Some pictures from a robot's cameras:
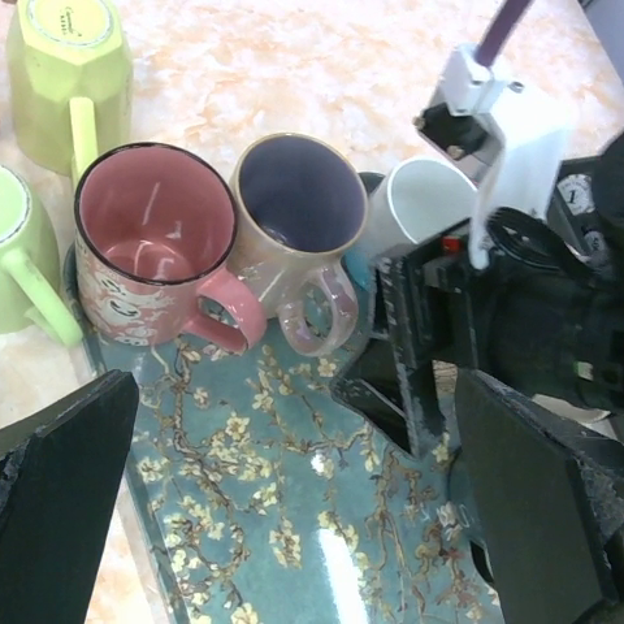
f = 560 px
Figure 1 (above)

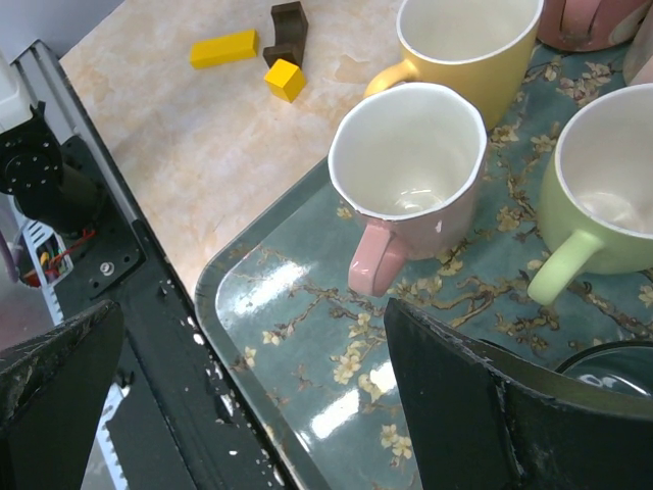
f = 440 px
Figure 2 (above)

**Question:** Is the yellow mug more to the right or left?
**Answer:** right

